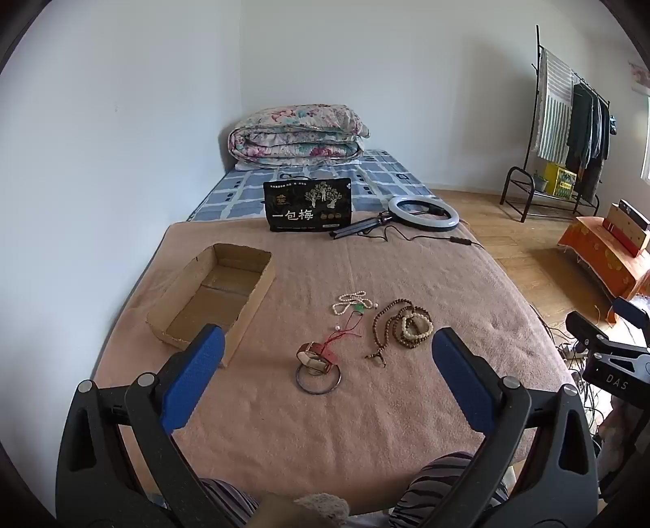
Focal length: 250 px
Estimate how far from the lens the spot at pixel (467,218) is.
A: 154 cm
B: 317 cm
A

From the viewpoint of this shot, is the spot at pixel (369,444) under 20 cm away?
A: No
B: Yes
A

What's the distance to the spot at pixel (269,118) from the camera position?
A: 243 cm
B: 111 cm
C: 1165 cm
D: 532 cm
B

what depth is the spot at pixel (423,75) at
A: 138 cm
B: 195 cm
A

